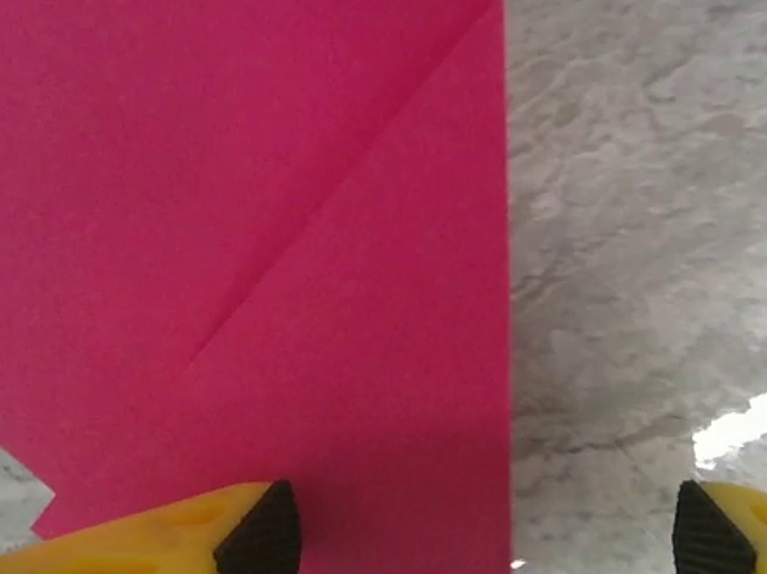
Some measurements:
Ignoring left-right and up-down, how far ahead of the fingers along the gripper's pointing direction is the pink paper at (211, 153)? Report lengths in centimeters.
Around 3.7 cm forward.
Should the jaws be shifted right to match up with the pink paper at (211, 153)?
no
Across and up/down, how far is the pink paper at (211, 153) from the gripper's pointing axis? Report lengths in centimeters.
The gripper should go 4.4 cm left and 4.1 cm up.
